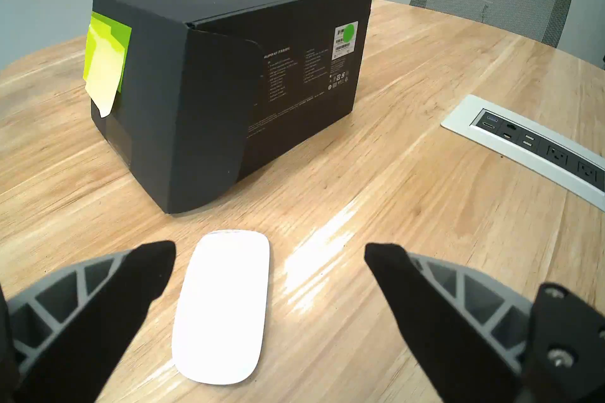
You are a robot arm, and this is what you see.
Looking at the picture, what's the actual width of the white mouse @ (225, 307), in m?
The white mouse @ (225, 307): about 0.059 m.
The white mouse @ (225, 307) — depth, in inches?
About 7.6 in.
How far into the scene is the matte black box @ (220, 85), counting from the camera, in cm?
Approximately 21.6 cm.
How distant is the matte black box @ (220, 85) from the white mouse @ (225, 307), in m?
It's about 0.150 m.
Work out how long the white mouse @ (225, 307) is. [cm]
10.9 cm or so.
